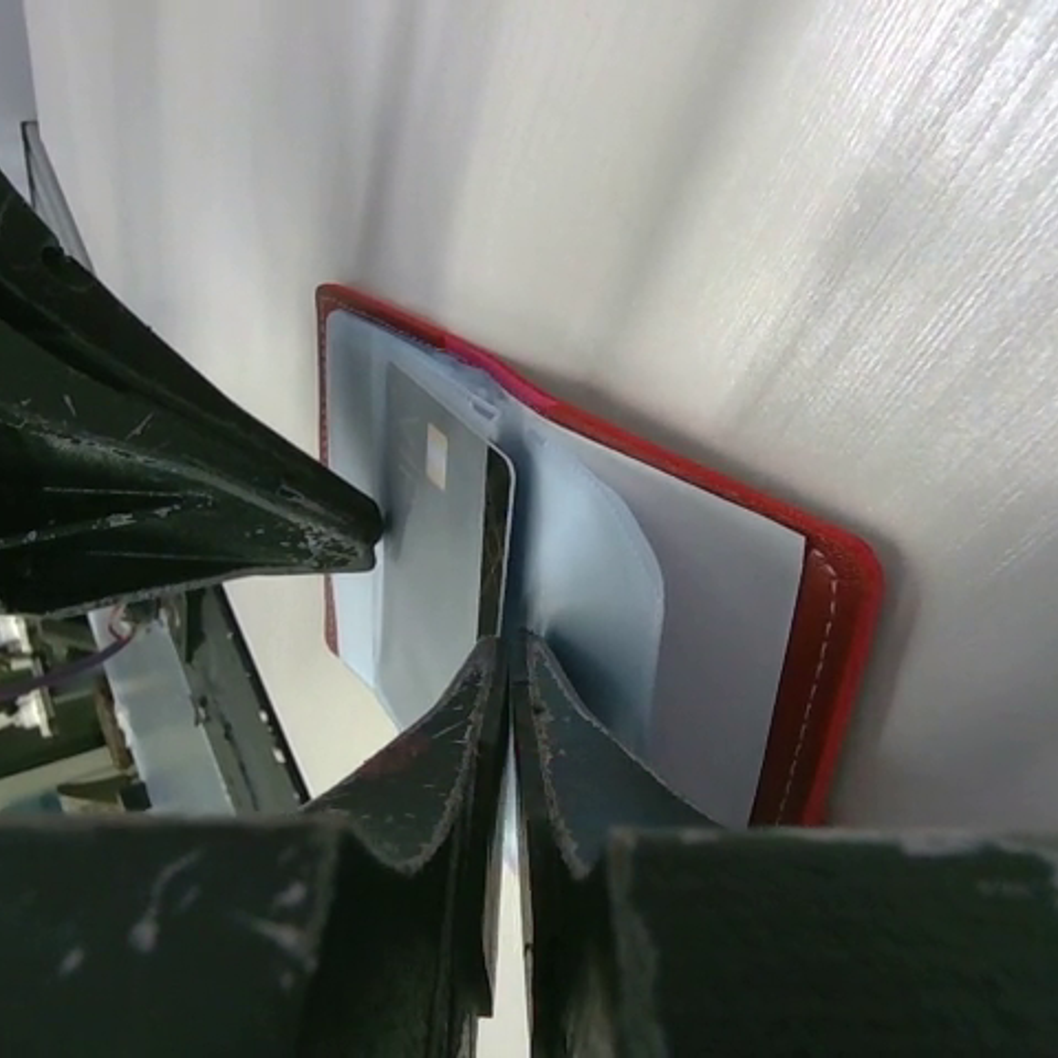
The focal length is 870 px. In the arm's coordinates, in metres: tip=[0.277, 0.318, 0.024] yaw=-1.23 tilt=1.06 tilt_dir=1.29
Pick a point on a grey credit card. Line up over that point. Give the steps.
Grey credit card: at (448, 490)
Spot straight below the gripper: (569, 635)
Offset right in the image ~ -0.025 m
Offset up in the image ~ 0.024 m
Image right, in the arm's axes = (cos(yaw), sin(yaw)) = (cos(-1.23), sin(-1.23)) = (0.334, -0.942)
Image up, in the arm's axes = (-sin(yaw), cos(yaw)) = (0.942, 0.334)
Move = offset right * image right + offset up * image up = -0.025 * (0.334, -0.942) + 0.024 * (0.942, 0.334) = (0.014, 0.032) m
Target = tip + move = (0.277, 0.318) + (0.014, 0.032) = (0.291, 0.350) m
Length of the move = sqrt(0.014**2 + 0.032**2) = 0.035 m
Lined up already (within 0.02 m)? 0.035 >= 0.02, so no
